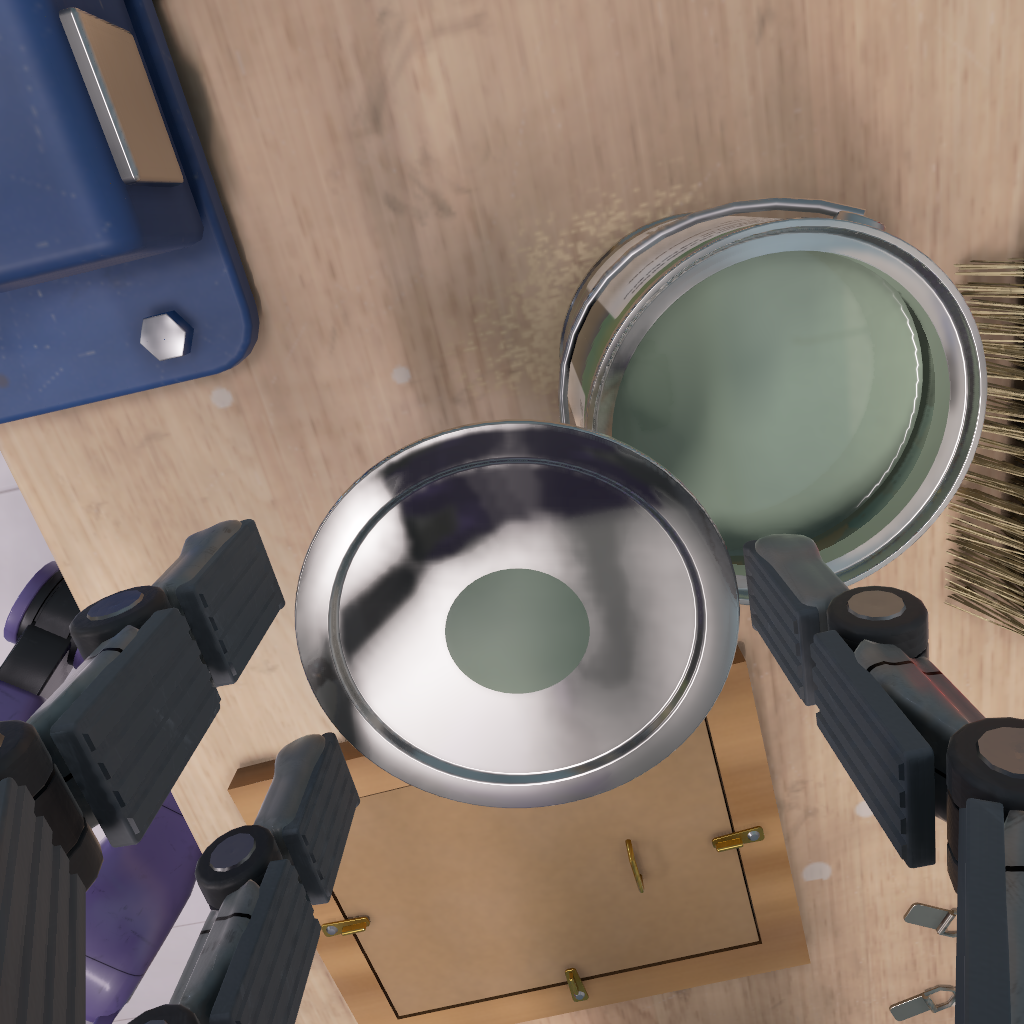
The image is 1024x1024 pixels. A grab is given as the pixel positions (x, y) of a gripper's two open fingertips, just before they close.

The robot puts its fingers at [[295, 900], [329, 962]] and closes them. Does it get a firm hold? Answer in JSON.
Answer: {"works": false, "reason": "misses"}

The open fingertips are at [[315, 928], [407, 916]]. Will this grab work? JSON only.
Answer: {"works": false, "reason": "slips"}

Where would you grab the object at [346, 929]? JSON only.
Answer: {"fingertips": [[338, 892], [366, 956]]}

